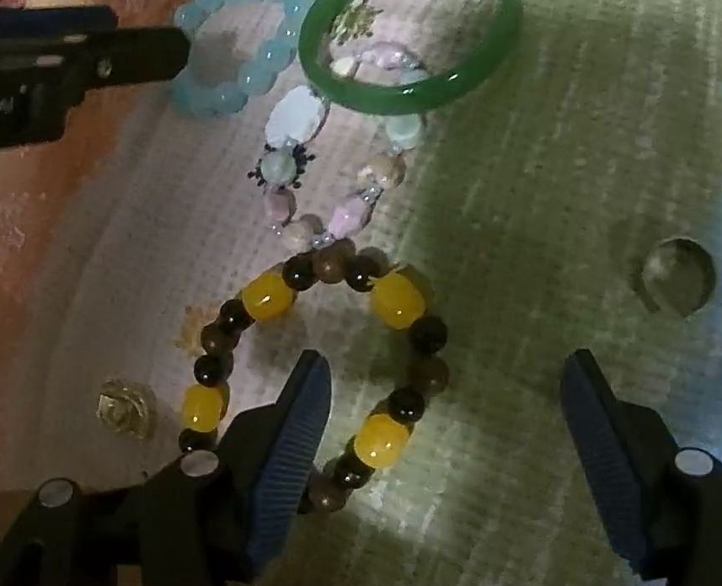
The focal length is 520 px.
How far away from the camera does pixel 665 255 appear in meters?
0.12

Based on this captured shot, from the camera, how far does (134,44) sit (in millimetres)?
137

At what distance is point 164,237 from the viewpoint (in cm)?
16.9

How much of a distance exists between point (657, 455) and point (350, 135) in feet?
0.40

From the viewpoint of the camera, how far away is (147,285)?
0.17 m

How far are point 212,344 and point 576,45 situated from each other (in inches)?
5.59

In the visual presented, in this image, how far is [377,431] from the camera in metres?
0.13

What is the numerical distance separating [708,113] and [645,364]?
0.07 metres

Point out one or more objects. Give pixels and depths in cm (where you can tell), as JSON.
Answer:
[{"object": "gold trinket", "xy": [122, 409], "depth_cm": 16.2}, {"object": "pale mixed-bead bracelet", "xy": [330, 163]}, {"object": "small dark ring", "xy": [676, 273]}, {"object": "blue bracelet", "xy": [243, 51]}]

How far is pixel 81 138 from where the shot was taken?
0.643 ft

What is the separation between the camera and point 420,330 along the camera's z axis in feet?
0.43

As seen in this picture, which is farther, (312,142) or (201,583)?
(312,142)

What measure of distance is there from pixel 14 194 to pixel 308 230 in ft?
0.54

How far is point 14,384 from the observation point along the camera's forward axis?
18.1 centimetres

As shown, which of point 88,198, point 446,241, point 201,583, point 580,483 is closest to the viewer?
point 201,583

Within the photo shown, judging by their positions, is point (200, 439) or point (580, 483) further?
point (200, 439)

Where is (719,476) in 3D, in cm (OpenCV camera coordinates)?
(5.6, 3.2, 6.5)

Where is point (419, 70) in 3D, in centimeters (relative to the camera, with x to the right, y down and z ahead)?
(1.7, -6.9, 14.9)
